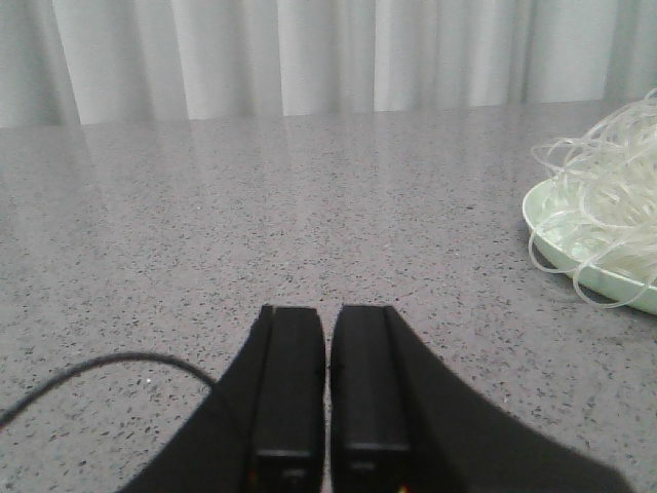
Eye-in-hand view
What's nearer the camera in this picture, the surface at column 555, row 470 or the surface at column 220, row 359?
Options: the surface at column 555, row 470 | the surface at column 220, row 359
the surface at column 555, row 470
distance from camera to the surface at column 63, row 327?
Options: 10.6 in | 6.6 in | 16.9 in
10.6 in
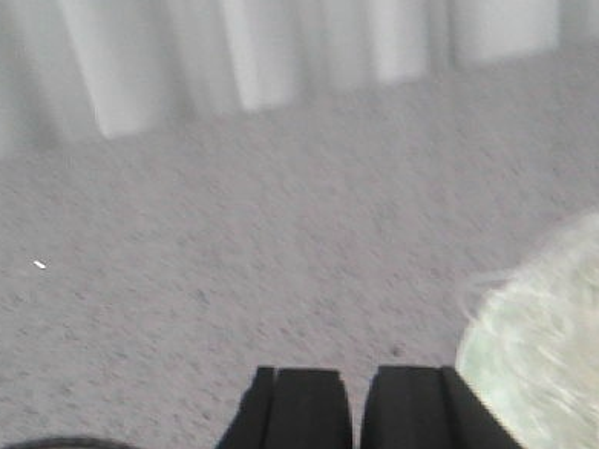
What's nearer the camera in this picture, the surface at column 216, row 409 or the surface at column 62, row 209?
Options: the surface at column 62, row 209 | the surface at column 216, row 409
the surface at column 216, row 409
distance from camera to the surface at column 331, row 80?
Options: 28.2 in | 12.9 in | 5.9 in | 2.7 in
28.2 in
